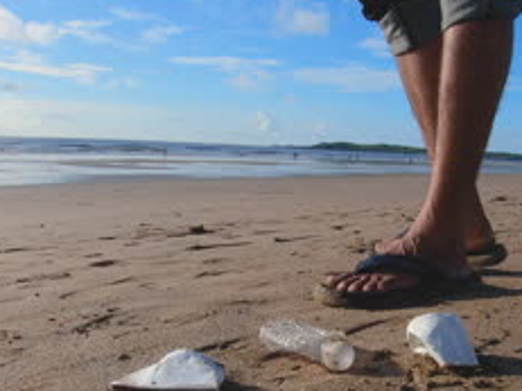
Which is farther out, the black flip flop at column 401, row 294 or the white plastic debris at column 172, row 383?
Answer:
the black flip flop
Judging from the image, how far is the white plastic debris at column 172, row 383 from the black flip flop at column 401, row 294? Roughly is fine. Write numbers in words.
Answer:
four hundred sixty-five millimetres
